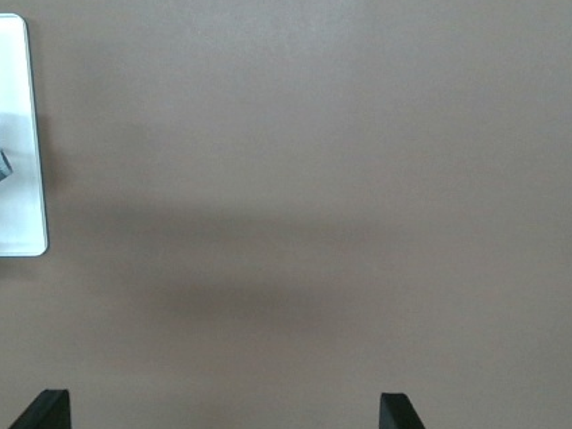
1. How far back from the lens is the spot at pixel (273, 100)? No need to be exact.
approximately 52 centimetres
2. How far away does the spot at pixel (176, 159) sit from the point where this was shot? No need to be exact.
approximately 53 centimetres
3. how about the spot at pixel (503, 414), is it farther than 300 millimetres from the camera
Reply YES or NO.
YES
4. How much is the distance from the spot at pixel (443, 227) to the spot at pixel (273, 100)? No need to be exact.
approximately 22 centimetres
